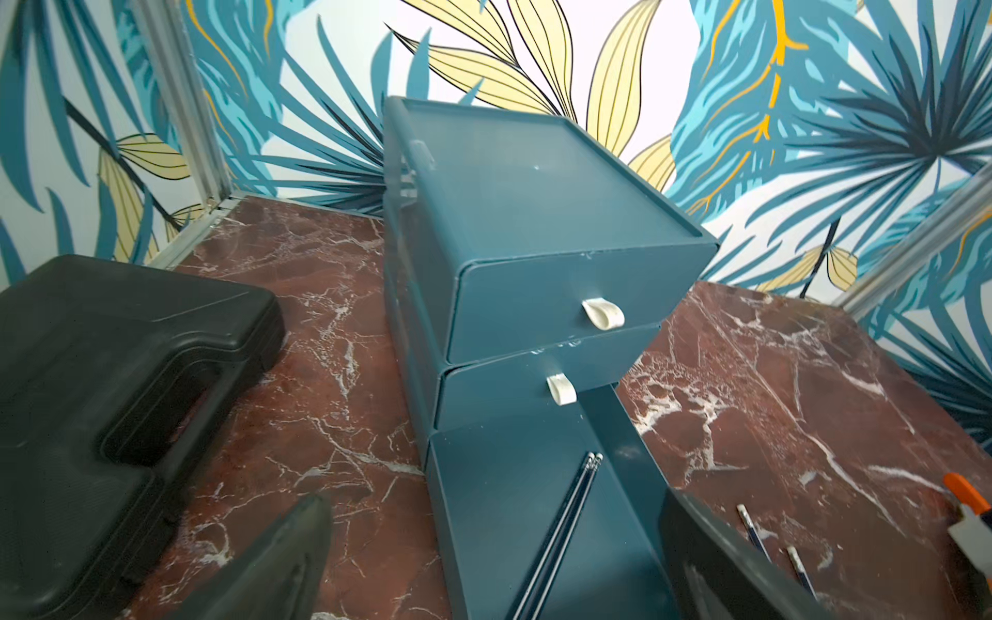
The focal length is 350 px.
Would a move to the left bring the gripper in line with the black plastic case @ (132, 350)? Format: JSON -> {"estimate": true}
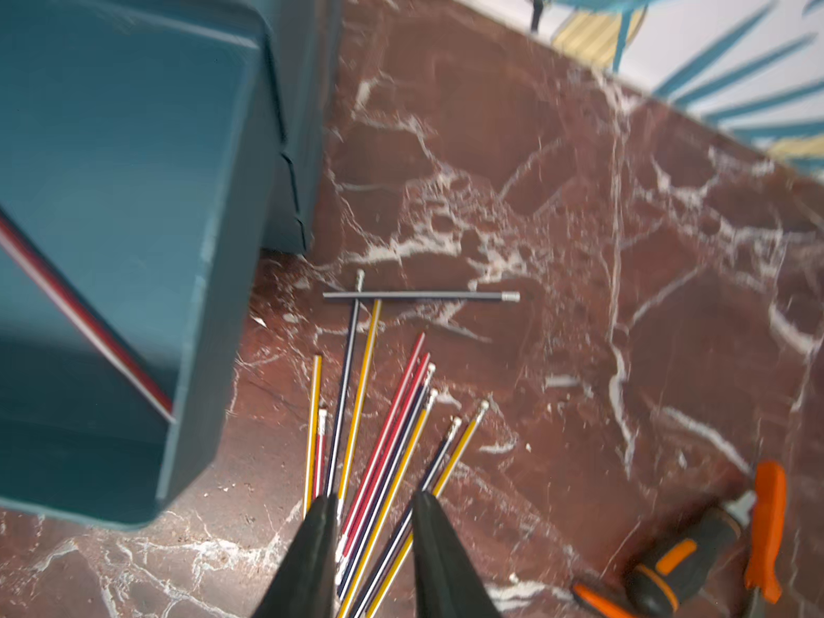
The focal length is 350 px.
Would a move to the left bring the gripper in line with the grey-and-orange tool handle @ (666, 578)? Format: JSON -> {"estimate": false}
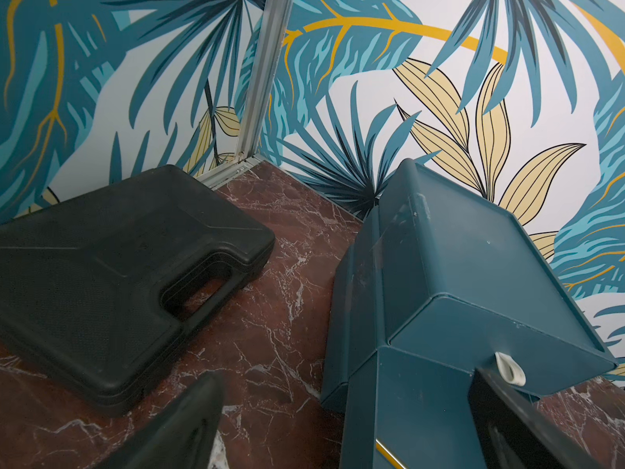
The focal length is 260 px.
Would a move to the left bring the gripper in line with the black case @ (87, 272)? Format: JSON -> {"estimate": true}
